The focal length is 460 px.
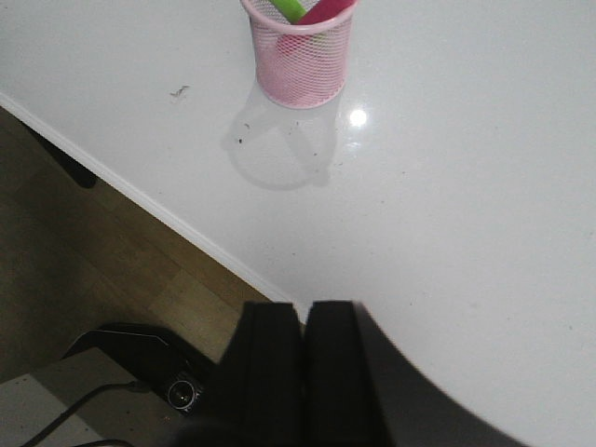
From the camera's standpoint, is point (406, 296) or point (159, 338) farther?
point (159, 338)

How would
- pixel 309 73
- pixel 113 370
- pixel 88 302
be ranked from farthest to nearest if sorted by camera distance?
1. pixel 88 302
2. pixel 113 370
3. pixel 309 73

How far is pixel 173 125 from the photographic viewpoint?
0.40 m

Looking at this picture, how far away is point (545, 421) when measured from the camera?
0.31 m

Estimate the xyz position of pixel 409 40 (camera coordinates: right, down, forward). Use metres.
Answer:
(0.106, -0.160, 0.428)

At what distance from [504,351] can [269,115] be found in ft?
0.86

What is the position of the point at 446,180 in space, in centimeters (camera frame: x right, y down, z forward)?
(12.4, -2.7, 37.8)

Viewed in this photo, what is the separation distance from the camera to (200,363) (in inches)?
42.18

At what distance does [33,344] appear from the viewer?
45.05 inches

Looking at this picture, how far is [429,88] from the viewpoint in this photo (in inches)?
16.12

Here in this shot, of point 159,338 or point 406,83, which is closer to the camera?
point 406,83

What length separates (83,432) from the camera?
673mm

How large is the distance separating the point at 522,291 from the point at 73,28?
1.492ft

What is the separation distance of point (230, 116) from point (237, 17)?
0.11m

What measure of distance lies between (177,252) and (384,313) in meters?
0.96

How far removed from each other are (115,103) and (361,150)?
0.22 meters

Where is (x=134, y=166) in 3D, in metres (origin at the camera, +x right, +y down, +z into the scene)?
(-0.134, -0.039, 0.385)

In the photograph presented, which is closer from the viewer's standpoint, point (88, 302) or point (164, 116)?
point (164, 116)

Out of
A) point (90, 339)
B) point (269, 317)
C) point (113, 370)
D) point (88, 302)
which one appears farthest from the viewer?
point (88, 302)

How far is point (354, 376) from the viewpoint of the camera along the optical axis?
0.292 feet

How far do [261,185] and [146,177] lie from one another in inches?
3.76

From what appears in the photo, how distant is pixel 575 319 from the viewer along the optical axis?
1.105ft

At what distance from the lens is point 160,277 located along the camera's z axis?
1.19 m
